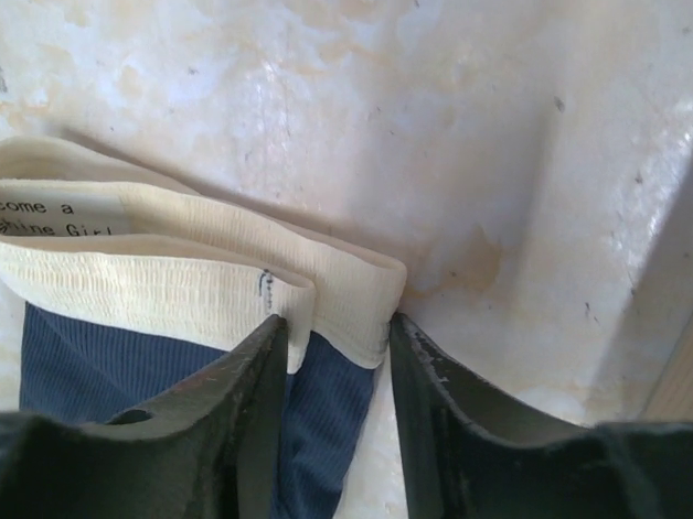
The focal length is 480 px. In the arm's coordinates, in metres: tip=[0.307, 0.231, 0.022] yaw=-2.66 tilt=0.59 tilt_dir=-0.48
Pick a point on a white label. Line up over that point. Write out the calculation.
White label: at (25, 211)
Spot straight below the gripper: (339, 323)
Gap right in the picture ≈ -0.101 m
Gap up in the picture ≈ 0.030 m
Picture right, in the arm's axes = (cos(yaw), sin(yaw)) = (cos(-2.66), sin(-2.66)) = (-0.886, -0.463)
Picture up, in the arm's axes = (-sin(yaw), cos(yaw)) = (0.463, -0.886)
Move = gap right × picture right + gap up × picture up = -0.101 × (-0.886, -0.463) + 0.030 × (0.463, -0.886) = (0.103, 0.020) m
New position = tip + move = (0.307, 0.231) + (0.103, 0.020) = (0.410, 0.251) m
Length of the move = √(0.103² + 0.020²) = 0.105 m
Lined up already (within 0.02 m)? 0.105 ≥ 0.02, so no
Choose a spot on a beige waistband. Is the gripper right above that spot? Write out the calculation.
Beige waistband: at (142, 257)
Spot straight below the gripper: (339, 323)
Gap right in the picture ≈ -0.056 m
Gap up in the picture ≈ 0.022 m
Picture right, in the arm's axes = (cos(yaw), sin(yaw)) = (cos(-2.66), sin(-2.66)) = (-0.886, -0.463)
Picture up, in the arm's axes = (-sin(yaw), cos(yaw)) = (0.463, -0.886)
Move = gap right × picture right + gap up × picture up = -0.056 × (-0.886, -0.463) + 0.022 × (0.463, -0.886) = (0.060, 0.006) m
New position = tip + move = (0.307, 0.231) + (0.060, 0.006) = (0.367, 0.237) m
Length of the move = √(0.060² + 0.006²) = 0.060 m
Lined up (within 0.02 m)? 0.060 ≥ 0.02, so no
